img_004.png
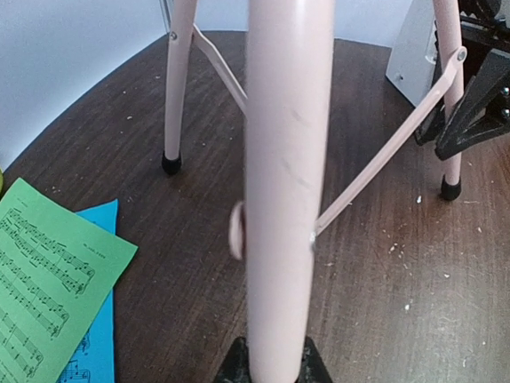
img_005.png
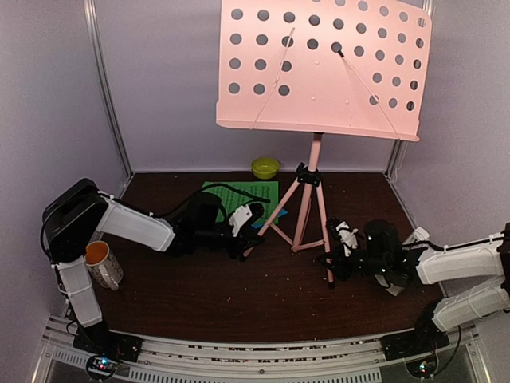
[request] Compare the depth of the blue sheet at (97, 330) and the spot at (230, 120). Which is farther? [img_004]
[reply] the spot at (230, 120)
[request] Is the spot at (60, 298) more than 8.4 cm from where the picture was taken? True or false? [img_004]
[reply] true
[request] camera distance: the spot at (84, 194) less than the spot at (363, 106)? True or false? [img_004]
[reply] true
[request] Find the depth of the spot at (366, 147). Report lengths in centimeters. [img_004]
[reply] 29.1 cm
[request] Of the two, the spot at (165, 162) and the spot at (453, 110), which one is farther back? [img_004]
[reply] the spot at (165, 162)
